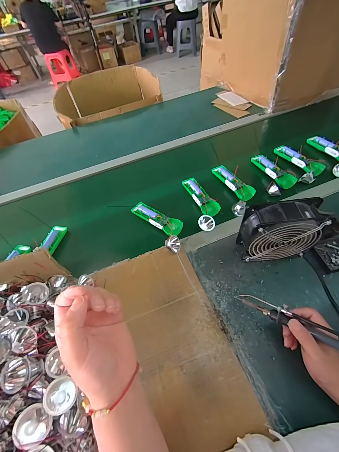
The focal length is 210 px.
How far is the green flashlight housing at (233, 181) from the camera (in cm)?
63.7
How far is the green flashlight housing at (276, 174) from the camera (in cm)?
64.0
